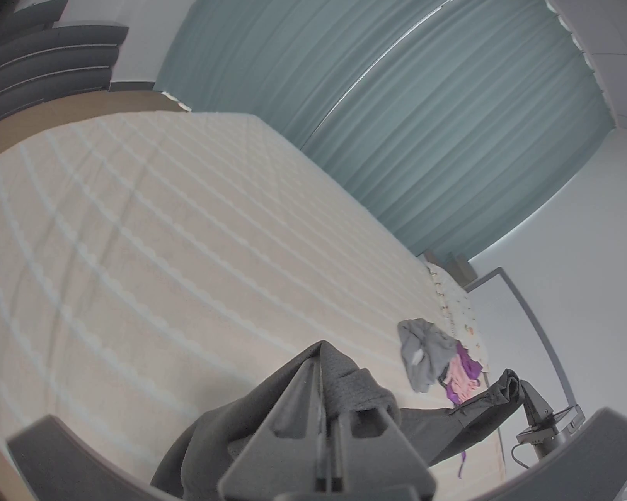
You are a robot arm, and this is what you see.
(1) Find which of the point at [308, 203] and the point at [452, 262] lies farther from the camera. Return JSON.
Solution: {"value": "point at [452, 262]"}
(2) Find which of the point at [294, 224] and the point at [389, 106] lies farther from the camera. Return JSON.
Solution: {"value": "point at [389, 106]"}
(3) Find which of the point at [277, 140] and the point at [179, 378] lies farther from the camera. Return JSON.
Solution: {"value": "point at [277, 140]"}
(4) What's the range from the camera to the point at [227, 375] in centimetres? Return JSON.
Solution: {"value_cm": 23.9}
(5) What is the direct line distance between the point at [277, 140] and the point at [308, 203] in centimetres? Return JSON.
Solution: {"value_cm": 52.5}
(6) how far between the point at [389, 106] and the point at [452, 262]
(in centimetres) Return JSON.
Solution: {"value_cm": 137.8}
